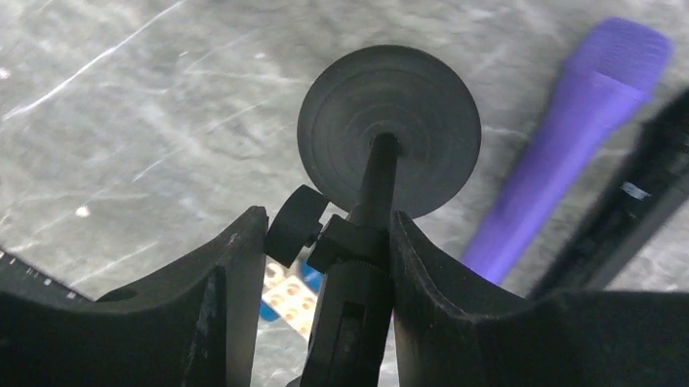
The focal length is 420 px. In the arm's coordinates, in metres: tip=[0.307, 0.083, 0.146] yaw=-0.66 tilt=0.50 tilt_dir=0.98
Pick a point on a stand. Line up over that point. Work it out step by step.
Stand: at (389, 127)
Where the gripper would land: (329, 216)
Gap right in the picture ≈ 0.028 m
Gap up in the picture ≈ -0.002 m
Picture right, in the arm's axes = (cos(yaw), sin(yaw)) = (cos(-0.66), sin(-0.66)) = (0.790, -0.613)
Picture up, in the arm's axes = (-sin(yaw), cos(yaw)) = (0.613, 0.790)
Move = gap right × picture right + gap up × picture up = 0.028 × (0.790, -0.613) + (-0.002) × (0.613, 0.790) = (0.021, -0.019) m
Target = tip + move = (0.307, 0.083) + (0.021, -0.019) = (0.328, 0.064) m
Distance to move = √(0.021² + (-0.019)²) = 0.028 m
Lined up to begin with (within 0.02 m)? 0.028 ≥ 0.02, so no
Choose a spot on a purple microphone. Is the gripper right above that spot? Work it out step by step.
Purple microphone: at (559, 156)
Where the gripper would land: (329, 216)
Gap right in the picture ≈ 0.128 m
Gap up in the picture ≈ -0.015 m (measured in the arm's xy plane; from this camera angle, the point appears above the landing spot)
Picture right, in the arm's axes = (cos(yaw), sin(yaw)) = (cos(-0.66), sin(-0.66)) = (0.790, -0.613)
Picture up, in the arm's axes = (-sin(yaw), cos(yaw)) = (0.613, 0.790)
Move = gap right × picture right + gap up × picture up = 0.128 × (0.790, -0.613) + (-0.015) × (0.613, 0.790) = (0.092, -0.090) m
Target = tip + move = (0.307, 0.083) + (0.092, -0.090) = (0.399, -0.007) m
Distance to move = √(0.092² + (-0.090)²) = 0.129 m
Lined up (within 0.02 m)? 0.129 ≥ 0.02, so no
